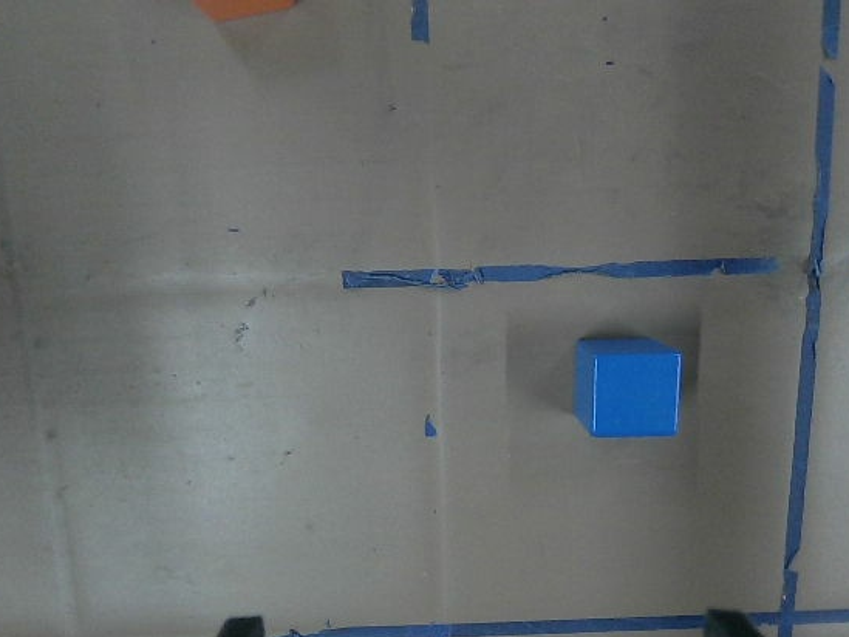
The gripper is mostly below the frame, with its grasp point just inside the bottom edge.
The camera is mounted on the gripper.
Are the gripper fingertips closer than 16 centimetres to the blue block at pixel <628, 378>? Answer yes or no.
no
